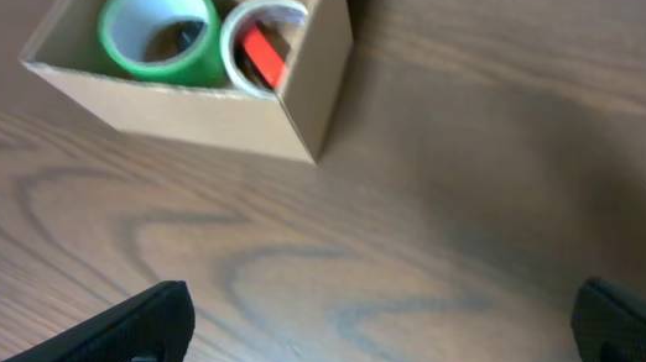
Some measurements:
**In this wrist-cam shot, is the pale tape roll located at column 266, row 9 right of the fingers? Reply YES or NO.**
NO

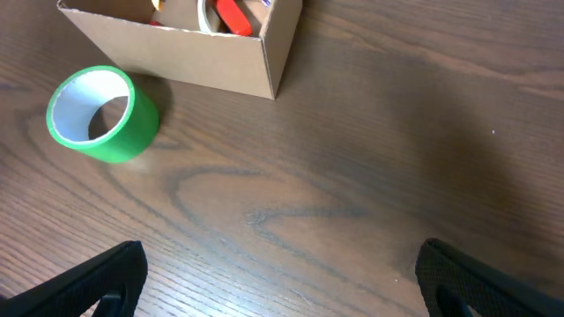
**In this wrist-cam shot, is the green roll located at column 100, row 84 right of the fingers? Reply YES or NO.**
NO

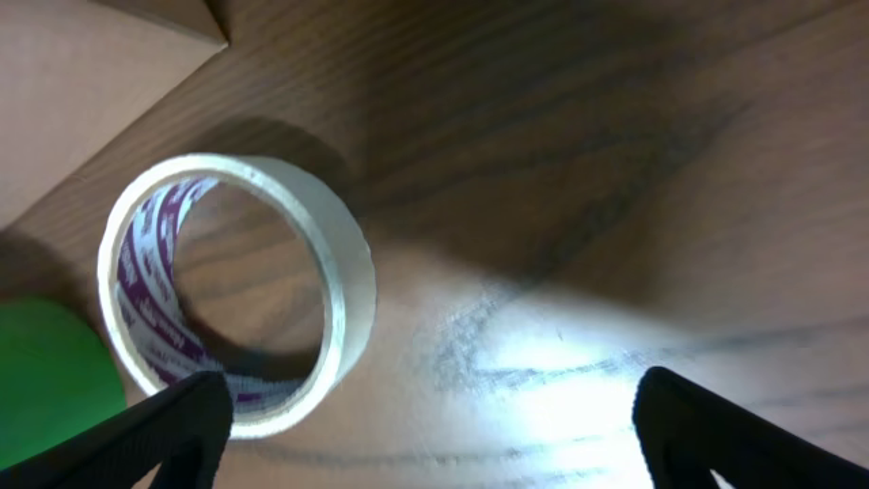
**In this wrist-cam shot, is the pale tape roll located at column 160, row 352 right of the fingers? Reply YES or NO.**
NO

